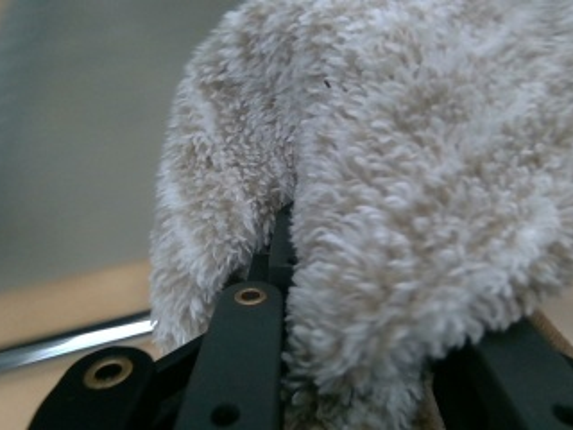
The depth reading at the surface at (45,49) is 9 inches.
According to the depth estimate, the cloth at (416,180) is 3 inches from the camera.
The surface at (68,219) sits 6 inches from the camera.
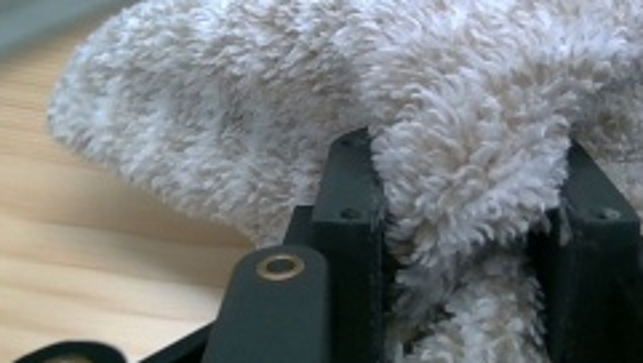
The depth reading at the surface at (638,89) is 4 inches.
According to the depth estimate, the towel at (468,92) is 3 inches from the camera.
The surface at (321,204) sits 3 inches from the camera.
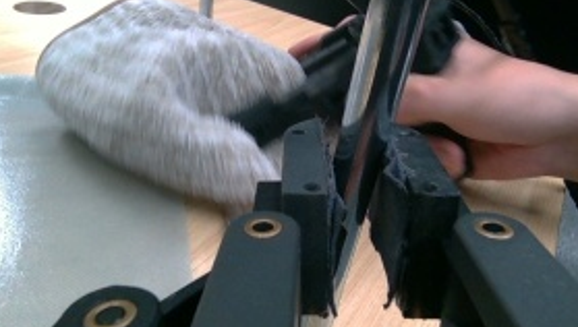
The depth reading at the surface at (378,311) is 8 inches.
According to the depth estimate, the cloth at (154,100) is 9 inches from the camera.
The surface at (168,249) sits 9 inches from the camera.
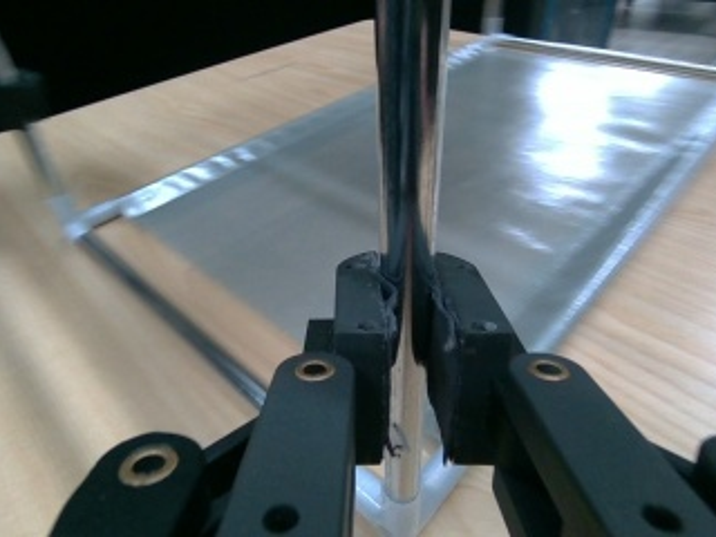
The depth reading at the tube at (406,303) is 3 inches.
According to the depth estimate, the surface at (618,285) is 9 inches from the camera.
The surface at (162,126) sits 17 inches from the camera.
